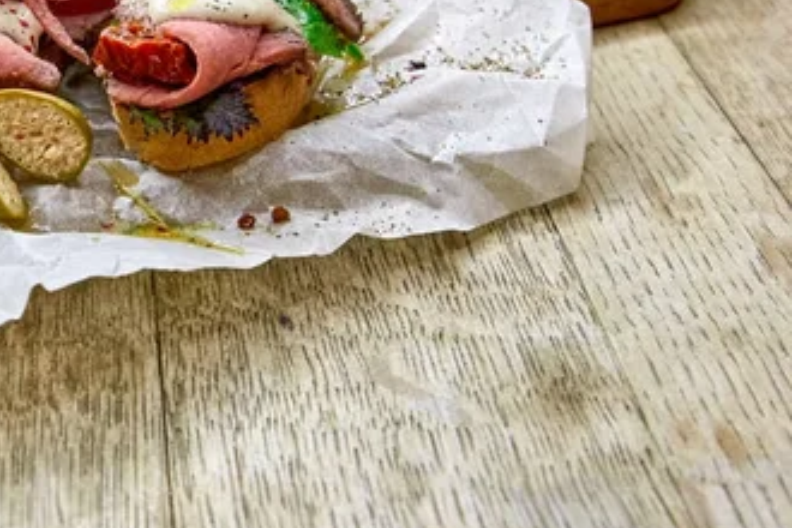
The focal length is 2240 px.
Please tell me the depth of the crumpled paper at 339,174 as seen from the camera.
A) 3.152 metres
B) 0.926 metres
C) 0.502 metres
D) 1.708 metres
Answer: C) 0.502 metres
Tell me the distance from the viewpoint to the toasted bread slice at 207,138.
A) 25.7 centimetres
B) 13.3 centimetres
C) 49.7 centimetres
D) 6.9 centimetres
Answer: C) 49.7 centimetres
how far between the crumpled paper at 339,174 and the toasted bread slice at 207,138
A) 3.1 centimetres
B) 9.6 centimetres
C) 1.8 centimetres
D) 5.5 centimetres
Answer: A) 3.1 centimetres
